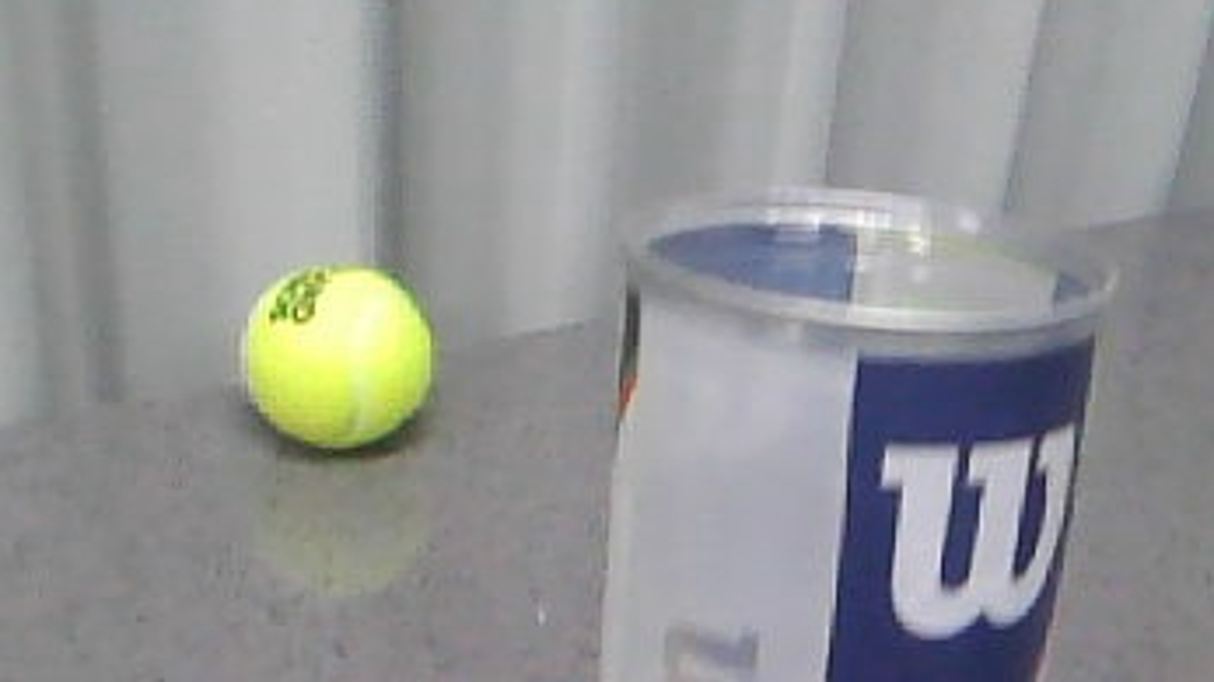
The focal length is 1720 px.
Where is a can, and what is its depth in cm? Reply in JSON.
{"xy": [855, 575], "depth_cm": 24.3}
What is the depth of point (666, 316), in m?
0.242
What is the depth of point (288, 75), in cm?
61.4
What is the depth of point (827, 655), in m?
0.249
